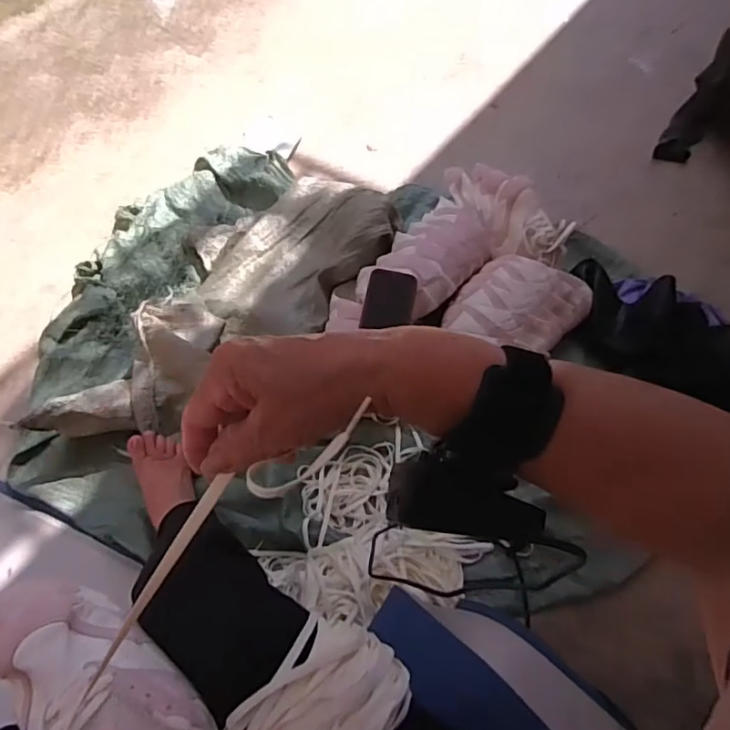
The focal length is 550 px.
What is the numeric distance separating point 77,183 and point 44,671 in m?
1.156

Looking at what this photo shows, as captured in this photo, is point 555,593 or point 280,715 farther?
point 555,593

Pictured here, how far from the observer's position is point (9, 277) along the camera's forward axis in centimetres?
108.4

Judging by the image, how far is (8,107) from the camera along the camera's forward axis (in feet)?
4.467

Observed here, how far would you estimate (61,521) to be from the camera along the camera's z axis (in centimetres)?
85.8

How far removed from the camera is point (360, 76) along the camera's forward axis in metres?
1.535

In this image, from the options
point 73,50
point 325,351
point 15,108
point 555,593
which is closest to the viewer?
point 325,351

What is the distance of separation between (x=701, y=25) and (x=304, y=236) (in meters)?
1.451

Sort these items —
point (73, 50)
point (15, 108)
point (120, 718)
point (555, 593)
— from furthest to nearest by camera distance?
point (73, 50) > point (15, 108) > point (555, 593) > point (120, 718)

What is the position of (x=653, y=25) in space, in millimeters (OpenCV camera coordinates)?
(840, -995, 1707)

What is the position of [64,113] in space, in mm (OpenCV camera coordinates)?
(-784, -654, 1379)

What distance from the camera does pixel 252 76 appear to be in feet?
4.939

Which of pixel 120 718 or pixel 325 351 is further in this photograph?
pixel 120 718

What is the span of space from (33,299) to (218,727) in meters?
0.941

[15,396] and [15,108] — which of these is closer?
[15,396]

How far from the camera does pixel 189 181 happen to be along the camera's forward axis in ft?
4.079

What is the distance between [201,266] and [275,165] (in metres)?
0.344

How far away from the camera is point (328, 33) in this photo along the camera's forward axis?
161.3 centimetres

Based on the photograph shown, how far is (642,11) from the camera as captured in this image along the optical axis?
1764mm

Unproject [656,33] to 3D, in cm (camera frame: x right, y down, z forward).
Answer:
(83.6, -95.9, 168.2)

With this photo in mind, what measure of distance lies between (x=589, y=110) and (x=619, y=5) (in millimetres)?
608

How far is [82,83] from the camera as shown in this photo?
4.746 feet

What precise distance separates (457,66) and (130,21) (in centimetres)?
96.9
